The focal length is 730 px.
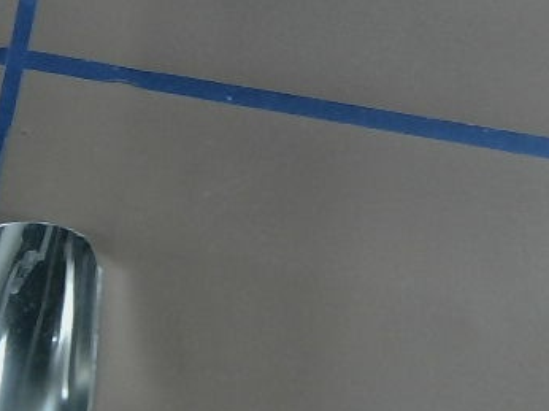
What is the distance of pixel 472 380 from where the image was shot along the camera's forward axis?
0.362 meters

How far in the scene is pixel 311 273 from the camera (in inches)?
14.43

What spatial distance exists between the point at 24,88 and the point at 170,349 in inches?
6.09

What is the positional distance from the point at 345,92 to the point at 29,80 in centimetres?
16.4

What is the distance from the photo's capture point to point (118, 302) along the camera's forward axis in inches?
14.59

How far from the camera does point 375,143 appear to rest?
1.202 ft

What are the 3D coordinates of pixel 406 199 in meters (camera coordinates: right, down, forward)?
(0.065, -0.003, 0.365)

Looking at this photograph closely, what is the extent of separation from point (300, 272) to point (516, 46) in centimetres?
15.5

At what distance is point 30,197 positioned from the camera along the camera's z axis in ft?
1.229

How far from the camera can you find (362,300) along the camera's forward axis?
0.365 meters

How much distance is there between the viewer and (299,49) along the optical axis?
36.9 centimetres

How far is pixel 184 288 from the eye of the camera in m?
0.369

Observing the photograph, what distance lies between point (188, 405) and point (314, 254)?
98 millimetres

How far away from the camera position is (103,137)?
0.373 meters

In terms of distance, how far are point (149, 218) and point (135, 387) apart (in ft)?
0.279

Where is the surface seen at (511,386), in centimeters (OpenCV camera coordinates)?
(11.4, 8.7, 36.1)

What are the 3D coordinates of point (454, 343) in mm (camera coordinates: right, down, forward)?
(87, 67, 362)

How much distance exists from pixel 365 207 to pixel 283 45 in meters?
0.092
